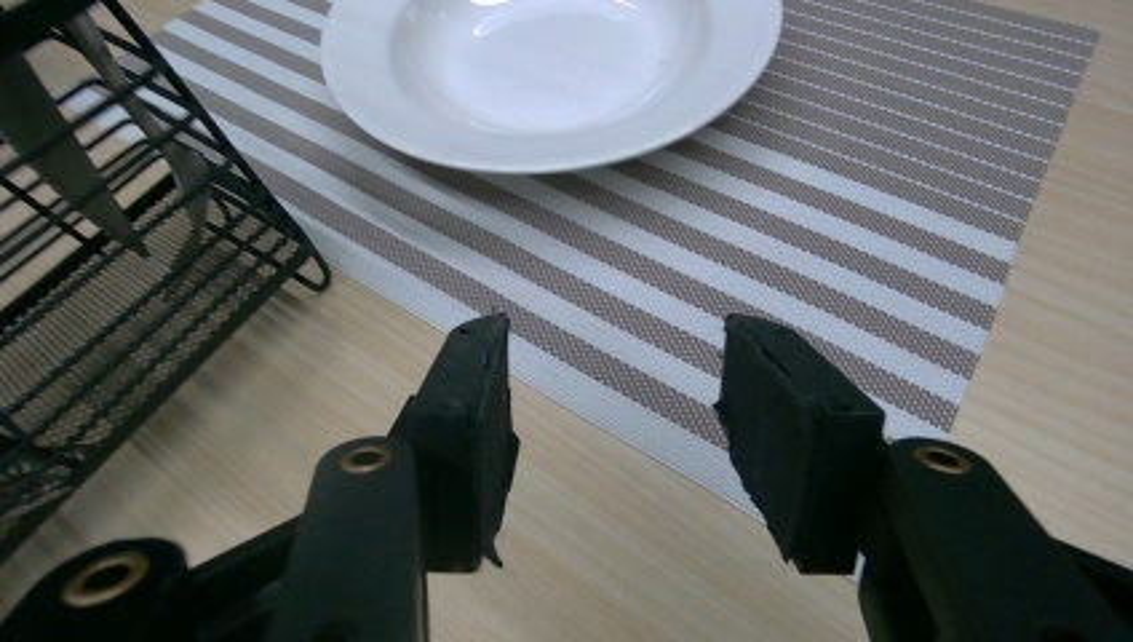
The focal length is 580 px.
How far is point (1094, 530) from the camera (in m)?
0.174
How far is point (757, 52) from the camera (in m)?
0.241
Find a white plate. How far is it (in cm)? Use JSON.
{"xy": [498, 86], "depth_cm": 28.3}
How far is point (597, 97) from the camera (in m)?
0.274
